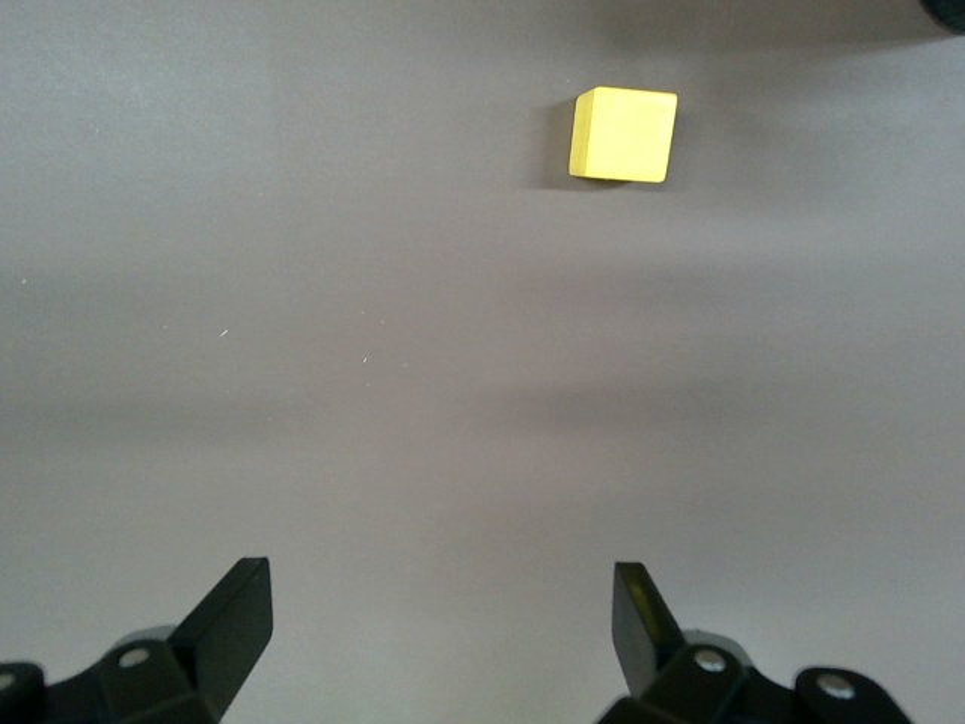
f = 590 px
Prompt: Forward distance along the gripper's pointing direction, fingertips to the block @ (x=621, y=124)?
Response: Approx. 7.6 inches

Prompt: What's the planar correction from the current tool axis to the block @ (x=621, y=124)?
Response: Right by 3.6 inches, then up by 7.0 inches

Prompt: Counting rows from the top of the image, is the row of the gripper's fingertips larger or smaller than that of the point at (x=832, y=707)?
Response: Smaller

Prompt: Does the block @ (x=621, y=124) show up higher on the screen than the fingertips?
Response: Yes

